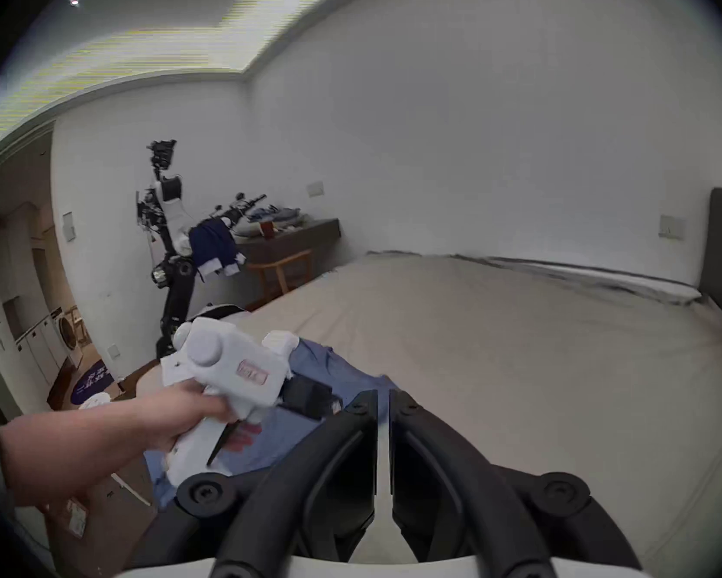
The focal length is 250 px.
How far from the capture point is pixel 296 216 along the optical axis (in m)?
1.76

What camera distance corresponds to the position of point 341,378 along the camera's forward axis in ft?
1.80

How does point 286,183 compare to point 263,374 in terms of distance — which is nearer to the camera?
point 263,374

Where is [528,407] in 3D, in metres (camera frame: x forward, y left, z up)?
(0.353, -0.310, -0.224)

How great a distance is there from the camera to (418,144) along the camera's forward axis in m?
1.14

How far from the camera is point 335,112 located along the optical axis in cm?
135.3

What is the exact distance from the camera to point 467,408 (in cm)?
40.0

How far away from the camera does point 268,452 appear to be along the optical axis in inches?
15.01

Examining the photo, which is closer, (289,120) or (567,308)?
(567,308)

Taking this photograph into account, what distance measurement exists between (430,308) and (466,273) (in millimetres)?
355

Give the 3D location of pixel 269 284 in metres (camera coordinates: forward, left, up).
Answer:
(1.485, 0.579, 0.029)

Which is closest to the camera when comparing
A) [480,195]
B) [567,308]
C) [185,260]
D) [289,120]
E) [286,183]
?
[567,308]

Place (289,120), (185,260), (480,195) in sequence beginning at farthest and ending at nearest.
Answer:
1. (289,120)
2. (185,260)
3. (480,195)

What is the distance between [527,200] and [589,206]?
11.98 inches

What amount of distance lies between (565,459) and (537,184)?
1.08 meters

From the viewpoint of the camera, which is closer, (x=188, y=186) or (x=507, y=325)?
(x=507, y=325)

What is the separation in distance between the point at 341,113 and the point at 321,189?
0.56 metres

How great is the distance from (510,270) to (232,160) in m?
2.35

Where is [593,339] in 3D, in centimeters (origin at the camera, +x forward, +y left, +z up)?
(43.9, -60.4, -13.2)

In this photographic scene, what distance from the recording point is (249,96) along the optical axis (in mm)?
1766

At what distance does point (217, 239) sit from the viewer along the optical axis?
3.735 feet

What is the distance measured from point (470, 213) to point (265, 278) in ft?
4.04

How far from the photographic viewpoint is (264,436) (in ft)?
1.37
